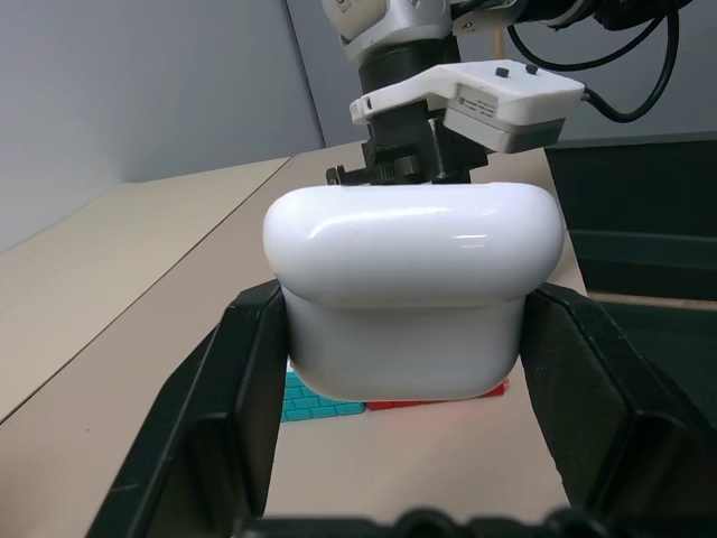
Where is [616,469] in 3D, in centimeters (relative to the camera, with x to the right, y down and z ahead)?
(3.7, 2.9, 6.3)

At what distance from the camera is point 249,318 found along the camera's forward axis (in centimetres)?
7.8

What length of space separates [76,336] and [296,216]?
36.9 cm

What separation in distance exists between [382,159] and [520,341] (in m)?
0.158

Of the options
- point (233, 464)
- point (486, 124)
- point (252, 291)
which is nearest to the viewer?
point (233, 464)

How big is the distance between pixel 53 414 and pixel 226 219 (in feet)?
0.942

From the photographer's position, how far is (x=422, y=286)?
0.248 feet

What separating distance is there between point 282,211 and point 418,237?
24 mm

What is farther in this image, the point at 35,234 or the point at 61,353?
the point at 35,234

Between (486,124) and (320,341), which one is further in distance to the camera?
(486,124)

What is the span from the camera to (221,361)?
0.068 m

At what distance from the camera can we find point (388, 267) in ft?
0.243

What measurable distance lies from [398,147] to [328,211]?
0.510 feet

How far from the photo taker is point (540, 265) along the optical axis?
0.074m

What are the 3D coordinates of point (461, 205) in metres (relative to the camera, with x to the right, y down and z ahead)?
(0.017, -0.011, 0.075)

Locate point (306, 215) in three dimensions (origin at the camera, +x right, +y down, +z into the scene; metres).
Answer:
(-0.009, -0.009, 0.076)

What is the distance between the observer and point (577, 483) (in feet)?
0.231

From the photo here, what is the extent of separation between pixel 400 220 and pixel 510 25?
26.0 centimetres

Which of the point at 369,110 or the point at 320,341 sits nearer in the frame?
the point at 320,341

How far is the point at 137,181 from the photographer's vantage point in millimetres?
852

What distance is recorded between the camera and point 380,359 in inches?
3.48

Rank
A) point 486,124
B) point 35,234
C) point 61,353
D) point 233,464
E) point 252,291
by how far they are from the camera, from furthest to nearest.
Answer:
1. point 35,234
2. point 61,353
3. point 486,124
4. point 252,291
5. point 233,464

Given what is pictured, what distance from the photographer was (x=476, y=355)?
0.088 meters
